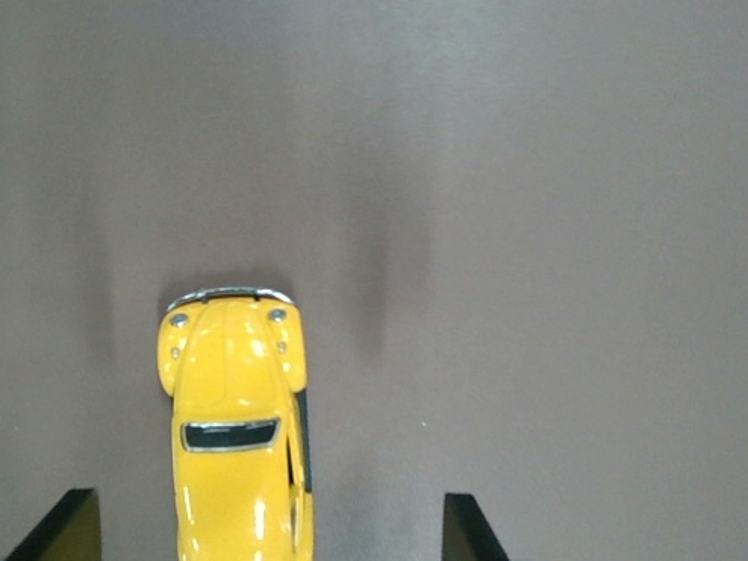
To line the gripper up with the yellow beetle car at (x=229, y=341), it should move 1 cm to the left and 4 cm up.
